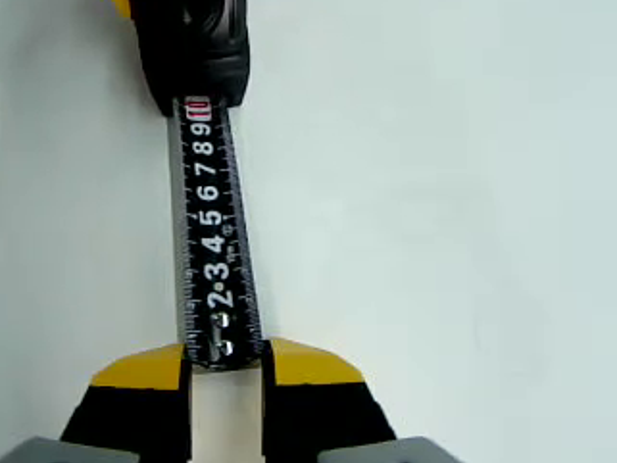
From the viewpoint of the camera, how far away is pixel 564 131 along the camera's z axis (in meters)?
0.190

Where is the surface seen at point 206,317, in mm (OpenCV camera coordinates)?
(-31, 28, 124)

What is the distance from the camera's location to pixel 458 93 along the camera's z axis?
188 mm

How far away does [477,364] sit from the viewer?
14.1cm

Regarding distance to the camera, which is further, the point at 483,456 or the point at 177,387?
the point at 483,456

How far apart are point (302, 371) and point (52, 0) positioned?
0.250 metres

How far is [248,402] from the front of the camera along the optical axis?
12.7cm

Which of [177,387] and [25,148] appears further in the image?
[25,148]

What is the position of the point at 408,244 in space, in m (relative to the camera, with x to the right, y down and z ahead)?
(0.039, 0.006, 0.155)

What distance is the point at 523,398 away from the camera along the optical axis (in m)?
0.137

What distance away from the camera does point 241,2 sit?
5.09 inches

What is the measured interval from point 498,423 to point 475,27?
21.0cm

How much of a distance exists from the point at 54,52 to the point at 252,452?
0.687ft

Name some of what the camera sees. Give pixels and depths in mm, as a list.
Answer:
- blade [214,239]: 135 mm

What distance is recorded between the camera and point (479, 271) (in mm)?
154

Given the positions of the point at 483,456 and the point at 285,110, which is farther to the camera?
the point at 285,110

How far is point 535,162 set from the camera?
0.587 ft

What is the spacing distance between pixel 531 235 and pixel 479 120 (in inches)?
2.41
